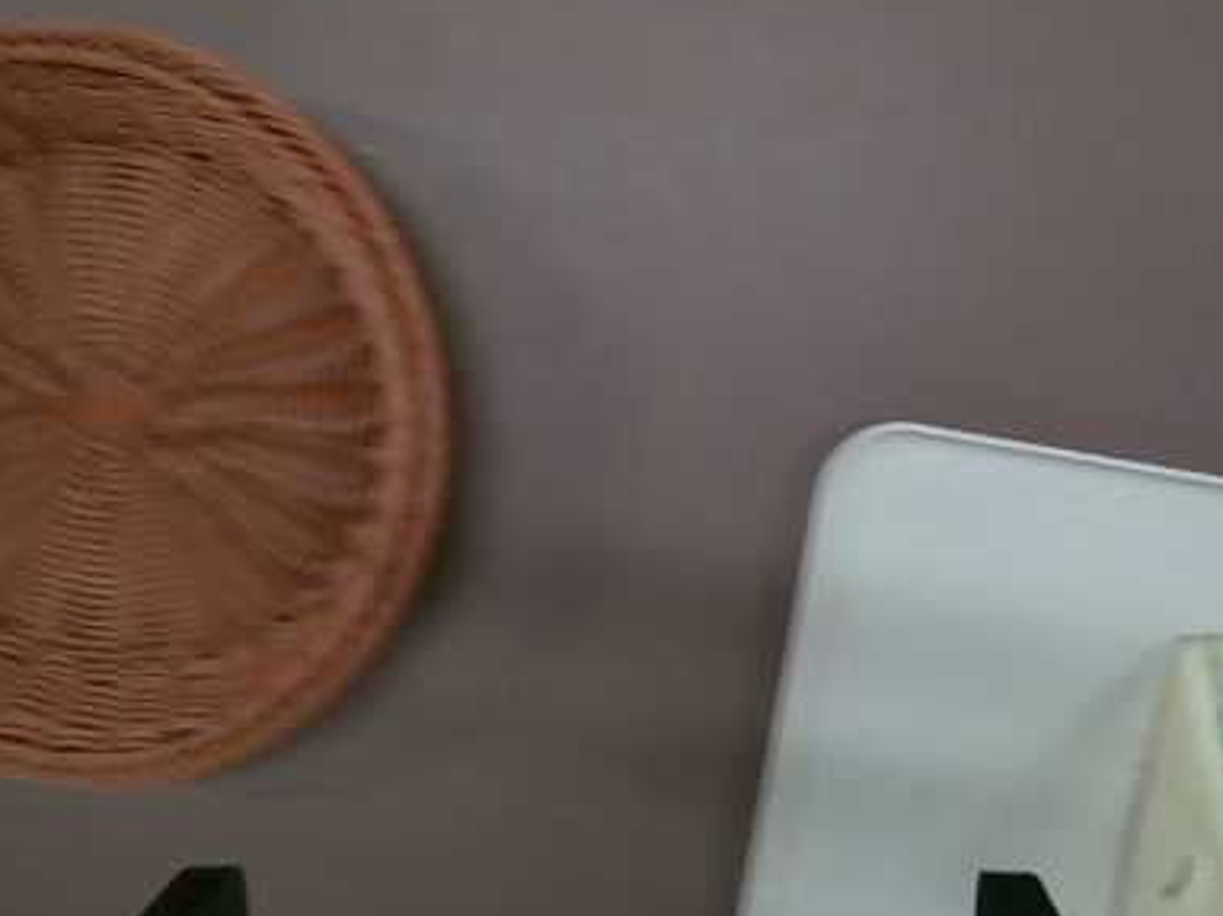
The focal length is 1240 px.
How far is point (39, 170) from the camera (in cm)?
49.9
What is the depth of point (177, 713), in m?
0.51
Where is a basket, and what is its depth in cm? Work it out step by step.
Pixel: (78, 394)
Endpoints: (78, 27), (78, 780)
Size in the image = 780 - 27 = 753 px
Physical size ≈ 28.9 cm
Distance from the camera = focal length * physical size / size in the image = 1240 * 28.9 / 753 = 47.6 cm
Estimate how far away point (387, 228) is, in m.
0.45
